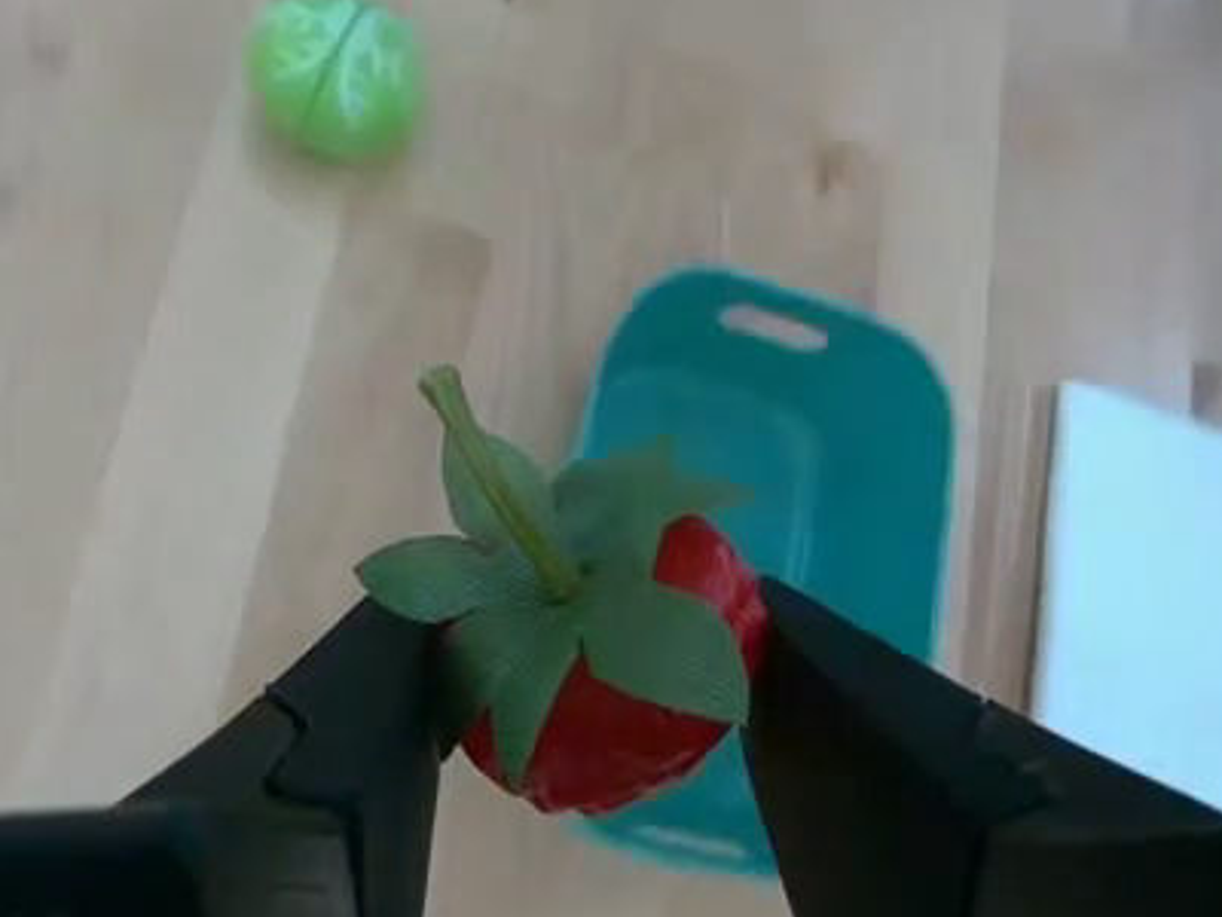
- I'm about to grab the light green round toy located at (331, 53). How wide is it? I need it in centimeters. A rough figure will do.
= 5
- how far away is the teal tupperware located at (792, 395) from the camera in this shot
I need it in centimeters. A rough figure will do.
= 31
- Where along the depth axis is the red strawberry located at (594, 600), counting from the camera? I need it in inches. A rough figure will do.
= 3
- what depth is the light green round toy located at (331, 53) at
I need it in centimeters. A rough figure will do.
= 27
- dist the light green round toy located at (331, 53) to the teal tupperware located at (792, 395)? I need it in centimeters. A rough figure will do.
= 17
